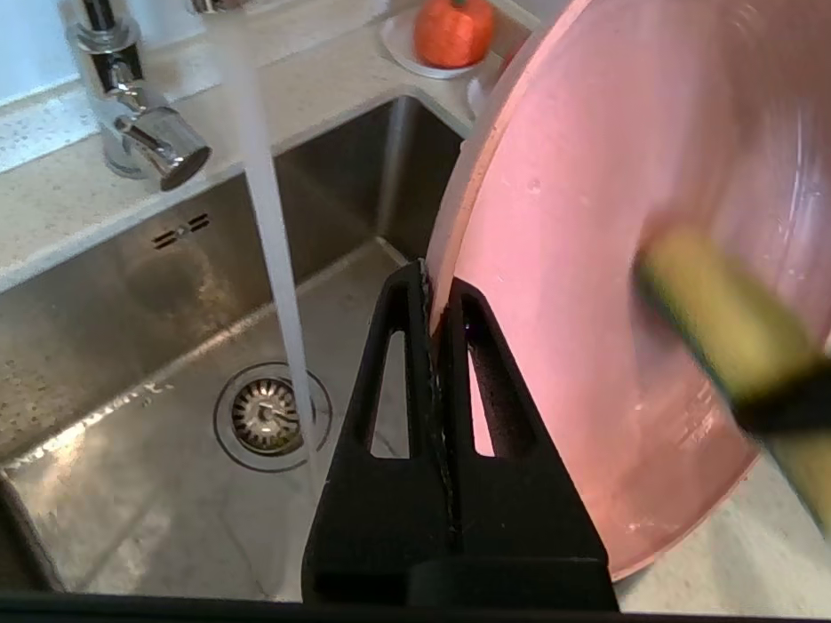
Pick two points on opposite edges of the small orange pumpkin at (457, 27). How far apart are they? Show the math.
Real size ≈ 7.4 cm
Opposite edges: (414, 27), (493, 27)
Size in pixels = 493 − 414 = 79 px
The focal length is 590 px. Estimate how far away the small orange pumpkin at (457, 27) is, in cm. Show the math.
Distance from the camera = focal length × real size / size in pixels = 590 × 7.4 / 79 = 55.3 cm
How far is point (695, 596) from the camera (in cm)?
33.0
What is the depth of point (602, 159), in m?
0.16
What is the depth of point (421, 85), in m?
0.56
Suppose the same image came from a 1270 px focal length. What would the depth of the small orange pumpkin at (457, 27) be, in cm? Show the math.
Distance from the camera = focal length × real size / size in pixels = 1270 × 7.4 / 79 = 119.0 cm
